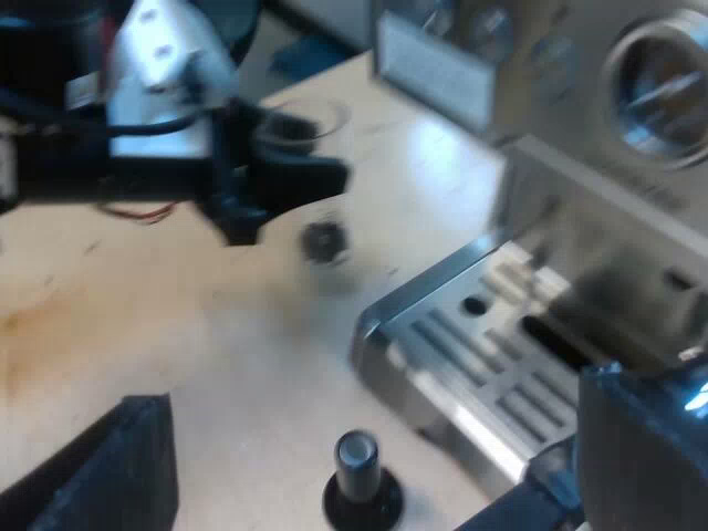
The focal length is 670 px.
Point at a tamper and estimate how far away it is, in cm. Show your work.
Pixel: (360, 487)
Edge pixels: (329, 480), (395, 480)
Size in the image = 395 - 329 = 66 px
Physical size ≈ 4.1 cm
Depth = focal length × physical size / size in the image = 670 × 4.1 / 66 = 41.6 cm
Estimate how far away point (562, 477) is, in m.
0.255
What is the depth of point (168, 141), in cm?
38.0
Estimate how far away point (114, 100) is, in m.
0.376
